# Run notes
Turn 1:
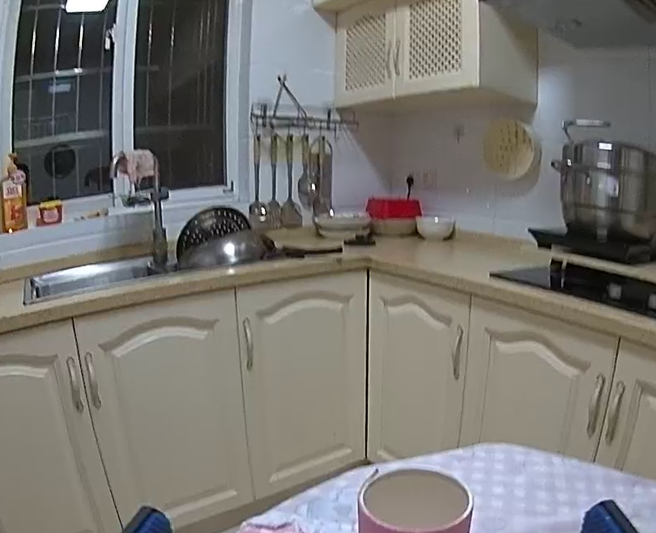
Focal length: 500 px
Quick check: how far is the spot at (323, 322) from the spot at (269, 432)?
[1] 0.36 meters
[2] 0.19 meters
1
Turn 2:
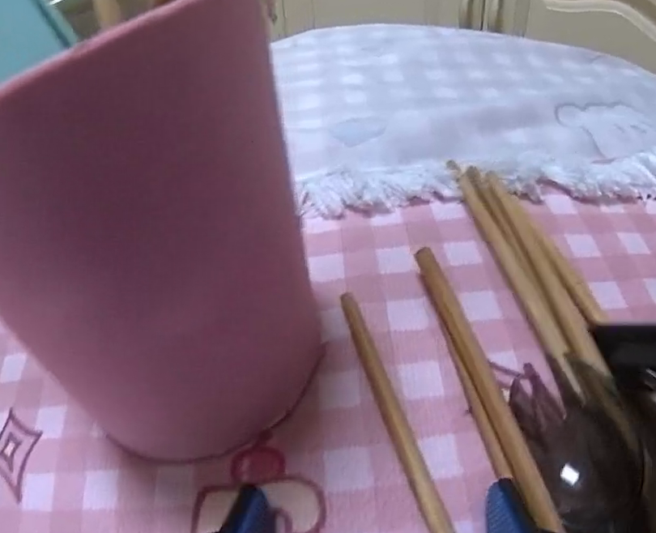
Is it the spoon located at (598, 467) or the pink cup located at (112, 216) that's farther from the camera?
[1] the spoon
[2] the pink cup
1
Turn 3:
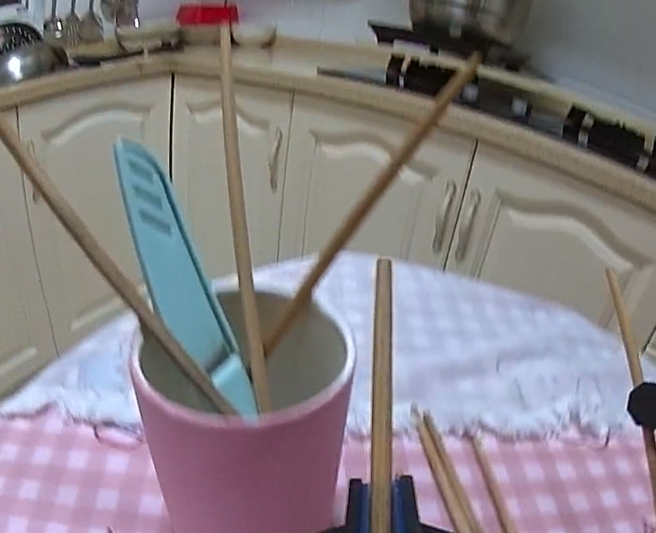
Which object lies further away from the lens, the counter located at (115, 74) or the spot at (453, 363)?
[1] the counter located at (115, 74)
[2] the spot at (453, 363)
1
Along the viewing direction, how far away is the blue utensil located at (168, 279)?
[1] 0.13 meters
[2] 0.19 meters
2
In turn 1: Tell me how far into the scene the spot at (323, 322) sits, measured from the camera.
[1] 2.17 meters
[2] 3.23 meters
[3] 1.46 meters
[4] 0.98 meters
3
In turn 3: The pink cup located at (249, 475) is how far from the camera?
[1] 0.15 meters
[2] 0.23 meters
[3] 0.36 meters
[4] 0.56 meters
1
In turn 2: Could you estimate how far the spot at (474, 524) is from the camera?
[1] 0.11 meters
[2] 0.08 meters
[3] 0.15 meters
1
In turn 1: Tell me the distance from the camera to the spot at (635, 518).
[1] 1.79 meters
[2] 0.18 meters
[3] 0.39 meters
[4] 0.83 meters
3
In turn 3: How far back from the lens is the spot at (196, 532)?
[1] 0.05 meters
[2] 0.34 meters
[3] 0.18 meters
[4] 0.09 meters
3
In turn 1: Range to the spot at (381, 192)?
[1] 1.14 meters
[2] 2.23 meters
2
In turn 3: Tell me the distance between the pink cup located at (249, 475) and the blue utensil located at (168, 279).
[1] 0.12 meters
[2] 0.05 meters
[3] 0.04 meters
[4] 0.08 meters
4
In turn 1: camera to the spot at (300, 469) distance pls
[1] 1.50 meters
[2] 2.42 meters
1
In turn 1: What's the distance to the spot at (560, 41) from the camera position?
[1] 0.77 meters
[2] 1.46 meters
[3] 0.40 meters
2
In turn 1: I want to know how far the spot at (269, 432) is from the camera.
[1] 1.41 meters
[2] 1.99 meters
1
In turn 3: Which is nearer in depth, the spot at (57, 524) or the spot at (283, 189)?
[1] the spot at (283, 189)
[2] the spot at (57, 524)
2
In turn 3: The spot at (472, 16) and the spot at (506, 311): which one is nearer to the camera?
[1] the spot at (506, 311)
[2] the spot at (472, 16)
1
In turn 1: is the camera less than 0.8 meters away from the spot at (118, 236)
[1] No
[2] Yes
1
